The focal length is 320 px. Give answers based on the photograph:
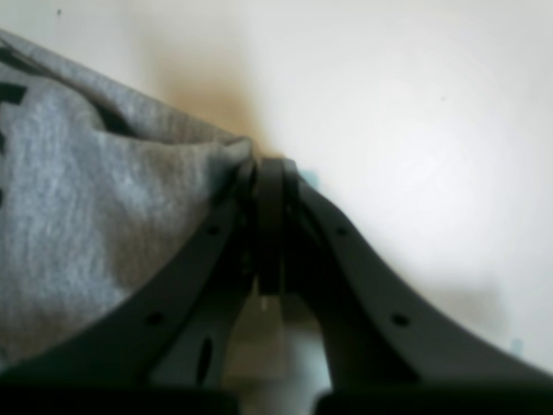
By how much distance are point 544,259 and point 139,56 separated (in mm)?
158

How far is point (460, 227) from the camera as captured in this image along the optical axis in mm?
109

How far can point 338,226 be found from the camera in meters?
0.08

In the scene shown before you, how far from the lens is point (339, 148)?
4.34 inches

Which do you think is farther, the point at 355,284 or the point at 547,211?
the point at 547,211

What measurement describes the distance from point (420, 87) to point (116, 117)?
106mm

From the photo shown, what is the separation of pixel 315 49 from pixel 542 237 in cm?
9.8

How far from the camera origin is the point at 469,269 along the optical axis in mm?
111

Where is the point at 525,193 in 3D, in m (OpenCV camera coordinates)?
(0.082, -0.005, 0.103)

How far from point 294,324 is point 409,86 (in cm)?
9.5

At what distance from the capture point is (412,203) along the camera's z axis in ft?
0.36

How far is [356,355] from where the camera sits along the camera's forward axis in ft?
0.22

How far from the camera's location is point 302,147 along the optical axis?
11.2 cm

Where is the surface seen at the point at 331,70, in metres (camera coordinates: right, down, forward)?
(0.018, -0.046, 0.105)

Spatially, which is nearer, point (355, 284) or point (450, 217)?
point (355, 284)

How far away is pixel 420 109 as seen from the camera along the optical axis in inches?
4.04

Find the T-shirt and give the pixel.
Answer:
(50, 201)
